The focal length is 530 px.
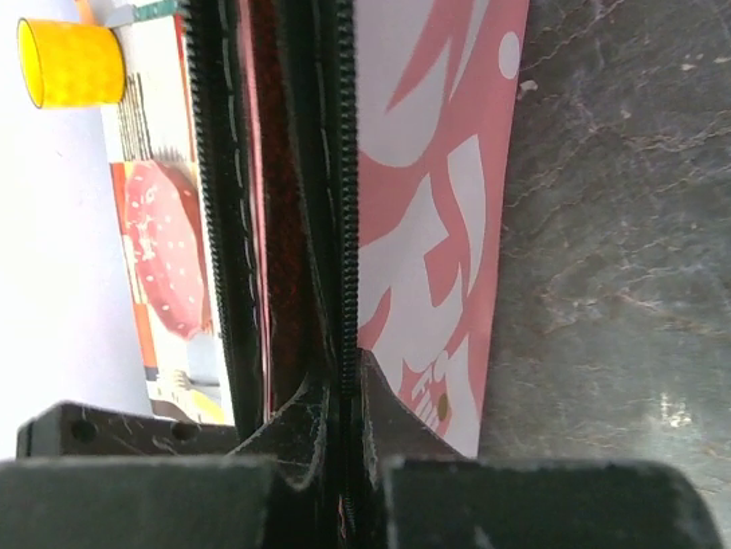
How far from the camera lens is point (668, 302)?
0.215m

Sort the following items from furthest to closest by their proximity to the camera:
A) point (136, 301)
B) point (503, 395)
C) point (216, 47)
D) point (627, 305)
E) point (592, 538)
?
point (136, 301) → point (503, 395) → point (627, 305) → point (216, 47) → point (592, 538)

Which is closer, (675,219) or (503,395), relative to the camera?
(675,219)

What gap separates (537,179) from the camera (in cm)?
24.6

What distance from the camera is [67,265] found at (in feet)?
2.331

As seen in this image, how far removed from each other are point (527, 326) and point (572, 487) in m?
0.245

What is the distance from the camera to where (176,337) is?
0.644 meters

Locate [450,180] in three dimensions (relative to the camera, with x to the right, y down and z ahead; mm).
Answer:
(34, -37, 211)

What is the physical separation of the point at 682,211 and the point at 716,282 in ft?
0.098

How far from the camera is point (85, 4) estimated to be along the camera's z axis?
1.934 ft

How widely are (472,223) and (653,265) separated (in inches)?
2.98

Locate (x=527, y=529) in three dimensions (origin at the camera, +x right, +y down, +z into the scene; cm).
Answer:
(1.0, 1.5, 3.1)

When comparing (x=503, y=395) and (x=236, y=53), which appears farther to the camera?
(x=503, y=395)

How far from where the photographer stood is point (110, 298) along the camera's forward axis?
2.451ft

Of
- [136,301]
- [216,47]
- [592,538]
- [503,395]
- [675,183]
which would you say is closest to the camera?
[592,538]

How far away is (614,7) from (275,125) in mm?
172

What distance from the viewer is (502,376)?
28.6 centimetres

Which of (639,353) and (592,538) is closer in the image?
(592,538)

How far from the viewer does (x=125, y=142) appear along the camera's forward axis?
620 millimetres

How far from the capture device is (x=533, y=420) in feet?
0.909

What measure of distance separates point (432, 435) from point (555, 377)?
19.6cm

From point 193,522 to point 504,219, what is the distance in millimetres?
249

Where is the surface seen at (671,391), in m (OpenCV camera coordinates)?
(0.129, 0.049, 0.221)
